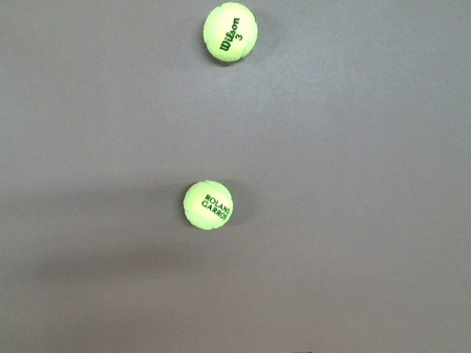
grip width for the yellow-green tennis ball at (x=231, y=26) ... 66 mm
